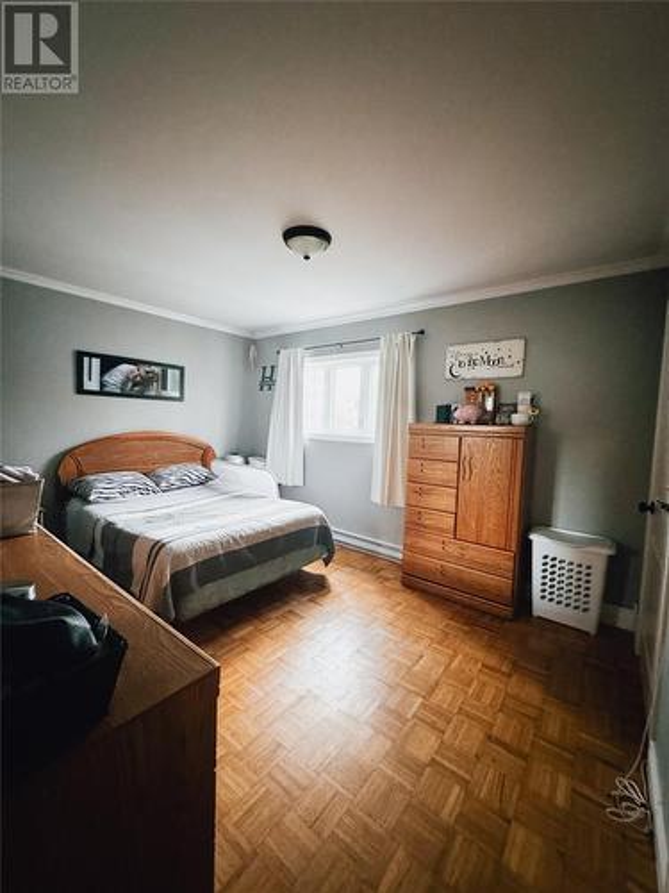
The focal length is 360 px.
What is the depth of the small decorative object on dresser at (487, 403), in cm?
282.4
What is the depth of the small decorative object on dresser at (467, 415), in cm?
276.8
